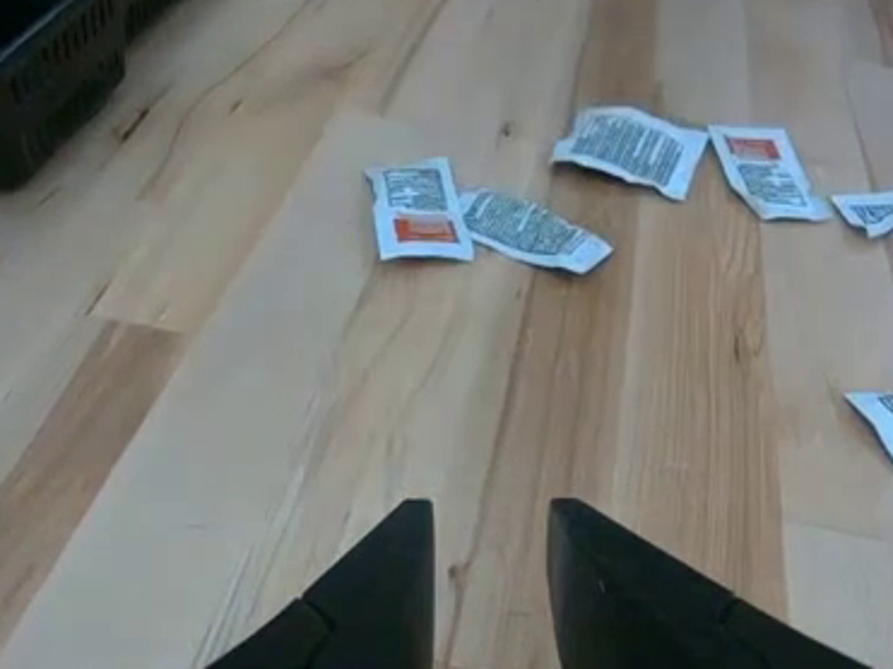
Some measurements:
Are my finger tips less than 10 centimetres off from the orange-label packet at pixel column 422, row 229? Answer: no
